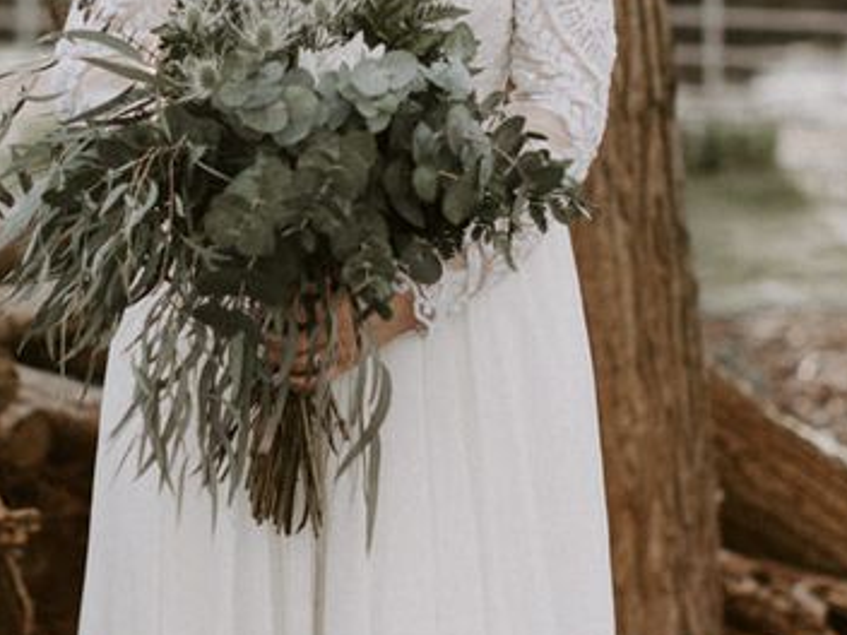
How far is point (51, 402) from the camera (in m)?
5.12
